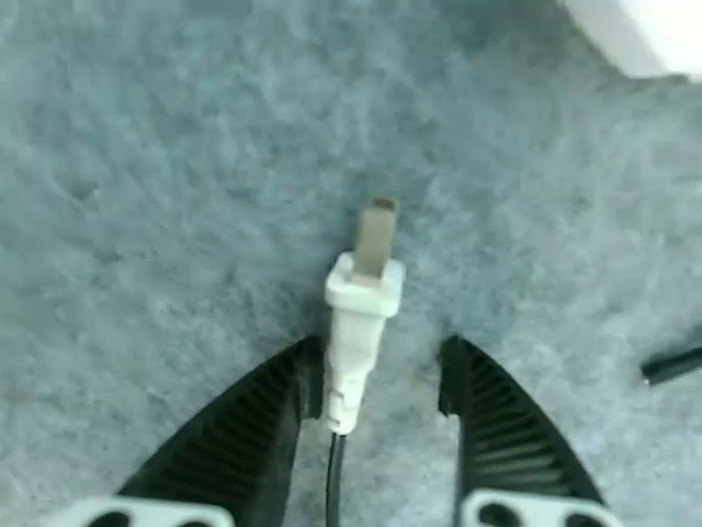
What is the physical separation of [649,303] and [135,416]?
124mm

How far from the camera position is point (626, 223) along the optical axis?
11.1 cm

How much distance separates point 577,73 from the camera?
0.10m

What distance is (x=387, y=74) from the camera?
101 millimetres

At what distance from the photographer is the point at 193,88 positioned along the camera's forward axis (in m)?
0.10

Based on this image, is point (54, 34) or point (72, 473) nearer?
point (54, 34)

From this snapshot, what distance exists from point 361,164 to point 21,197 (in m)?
0.07

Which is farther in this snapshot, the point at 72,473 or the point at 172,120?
the point at 72,473

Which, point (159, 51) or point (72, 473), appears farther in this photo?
point (72, 473)

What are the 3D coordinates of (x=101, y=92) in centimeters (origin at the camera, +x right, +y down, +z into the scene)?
(-5.2, -3.4, 9.9)

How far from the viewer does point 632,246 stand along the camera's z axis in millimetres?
112

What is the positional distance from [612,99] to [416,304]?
6.0 cm

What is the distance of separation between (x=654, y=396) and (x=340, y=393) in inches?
3.06

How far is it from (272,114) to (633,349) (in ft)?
0.33

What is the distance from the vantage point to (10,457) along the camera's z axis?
4.75 inches

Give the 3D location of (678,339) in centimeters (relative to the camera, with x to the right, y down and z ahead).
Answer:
(7.5, 1.8, 11.8)

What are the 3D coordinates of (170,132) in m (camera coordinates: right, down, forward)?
(-0.039, -0.027, 0.101)

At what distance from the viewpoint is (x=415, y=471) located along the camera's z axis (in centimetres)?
12.6

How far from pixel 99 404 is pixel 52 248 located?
38mm

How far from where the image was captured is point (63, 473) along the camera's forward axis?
12.3cm

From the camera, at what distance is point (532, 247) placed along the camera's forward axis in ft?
0.36
